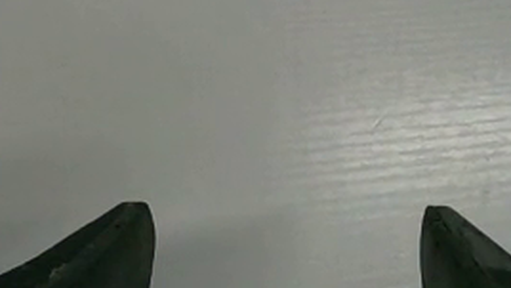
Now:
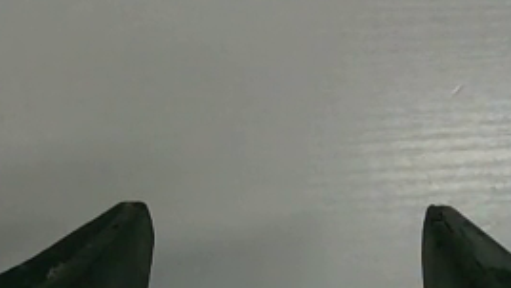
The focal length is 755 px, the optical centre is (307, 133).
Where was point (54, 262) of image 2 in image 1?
on the gripper
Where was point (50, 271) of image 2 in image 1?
on the gripper
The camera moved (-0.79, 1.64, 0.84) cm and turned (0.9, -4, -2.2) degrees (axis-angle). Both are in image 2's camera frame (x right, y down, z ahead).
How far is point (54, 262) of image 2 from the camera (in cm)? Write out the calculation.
Match in image 1: it moves with the camera, so can't triangulate
Depth by eye ≈ 11.3 cm
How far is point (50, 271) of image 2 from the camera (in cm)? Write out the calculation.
Match in image 1: it moves with the camera, so can't triangulate
Depth by eye ≈ 10.9 cm
